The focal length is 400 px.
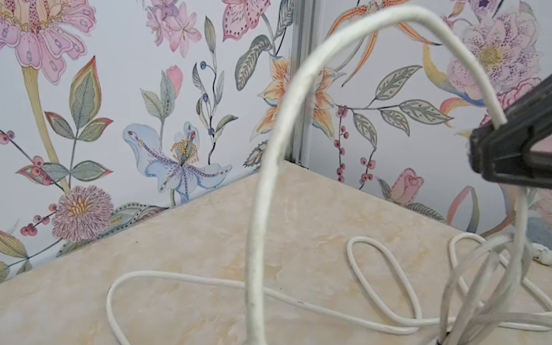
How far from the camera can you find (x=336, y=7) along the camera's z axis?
0.780 meters

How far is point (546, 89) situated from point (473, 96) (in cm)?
56.2

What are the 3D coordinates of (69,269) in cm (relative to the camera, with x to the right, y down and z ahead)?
(-26.5, 11.8, 48.6)

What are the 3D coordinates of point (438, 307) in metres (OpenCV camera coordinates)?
(0.192, 0.153, 0.471)

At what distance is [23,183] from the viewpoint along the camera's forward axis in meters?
0.484

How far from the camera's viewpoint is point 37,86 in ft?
1.559

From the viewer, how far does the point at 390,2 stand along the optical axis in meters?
0.715

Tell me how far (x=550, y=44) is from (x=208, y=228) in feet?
1.726

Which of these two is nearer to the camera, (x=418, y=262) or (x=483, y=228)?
(x=418, y=262)

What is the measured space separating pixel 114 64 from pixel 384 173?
1.670ft

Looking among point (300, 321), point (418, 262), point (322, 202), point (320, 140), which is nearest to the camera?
point (300, 321)

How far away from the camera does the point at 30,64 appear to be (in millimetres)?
464

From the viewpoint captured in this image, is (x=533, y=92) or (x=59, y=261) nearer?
(x=533, y=92)

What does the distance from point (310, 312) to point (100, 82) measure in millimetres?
387

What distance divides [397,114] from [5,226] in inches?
25.00

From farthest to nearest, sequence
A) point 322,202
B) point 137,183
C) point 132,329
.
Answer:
point 322,202 > point 137,183 > point 132,329

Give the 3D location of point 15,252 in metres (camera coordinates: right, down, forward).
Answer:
(-0.340, 0.099, 0.493)

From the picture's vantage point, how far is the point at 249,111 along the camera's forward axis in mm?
781

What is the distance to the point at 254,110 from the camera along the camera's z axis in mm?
787

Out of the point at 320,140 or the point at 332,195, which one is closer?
the point at 332,195

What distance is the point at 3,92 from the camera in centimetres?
44.8

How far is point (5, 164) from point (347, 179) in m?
0.611

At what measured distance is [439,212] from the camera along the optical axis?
73.6 centimetres
